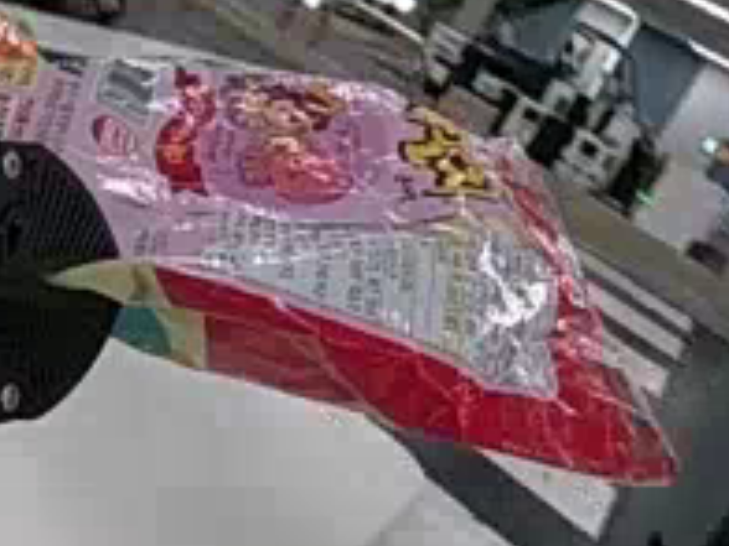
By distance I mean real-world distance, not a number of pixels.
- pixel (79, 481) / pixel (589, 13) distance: 1114 cm.
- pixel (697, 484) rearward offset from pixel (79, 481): 266 cm.
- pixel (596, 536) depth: 226 cm.
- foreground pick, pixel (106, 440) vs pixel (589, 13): Pixel (106, 440).
